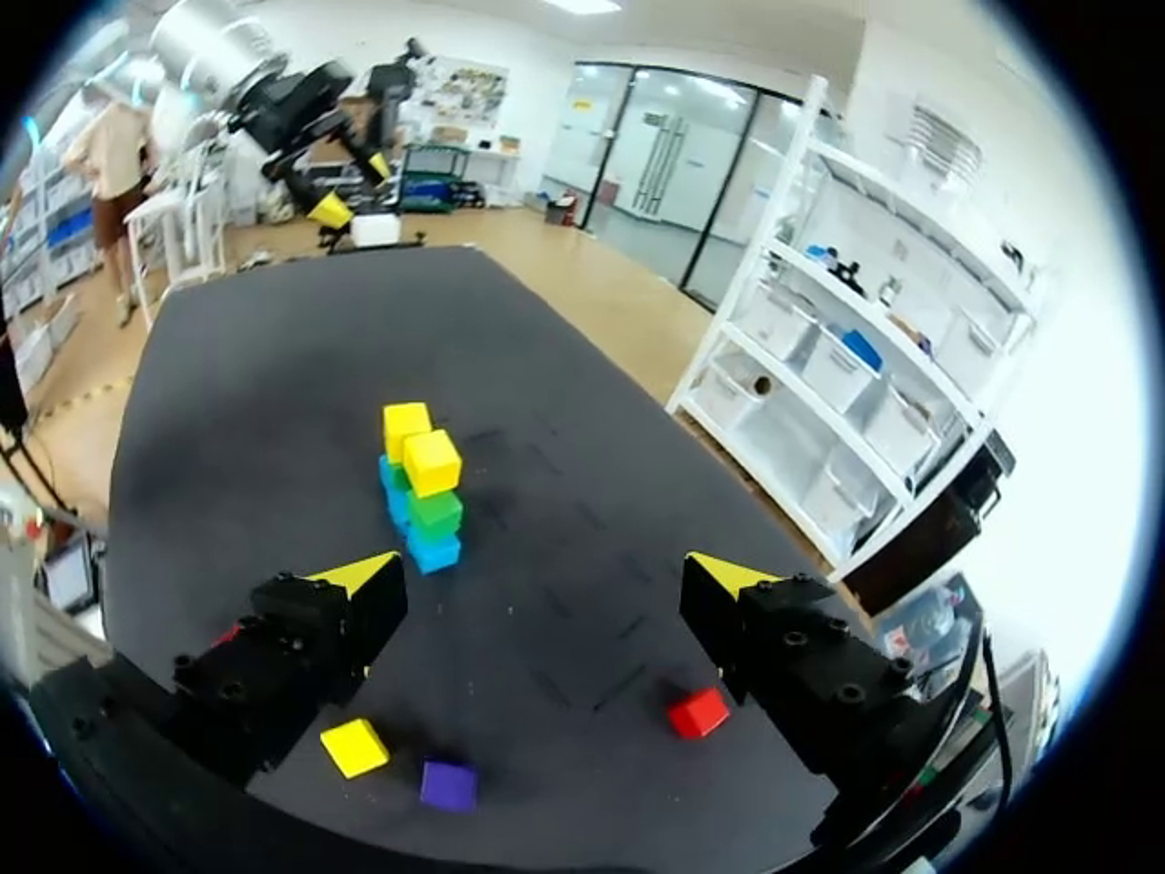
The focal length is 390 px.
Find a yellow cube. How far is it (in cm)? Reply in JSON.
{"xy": [430, 454], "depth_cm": 24.2}
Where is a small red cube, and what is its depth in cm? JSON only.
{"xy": [698, 718], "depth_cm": 20.3}
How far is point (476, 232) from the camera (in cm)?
306.6
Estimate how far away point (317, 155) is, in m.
2.326
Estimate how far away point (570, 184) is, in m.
3.772
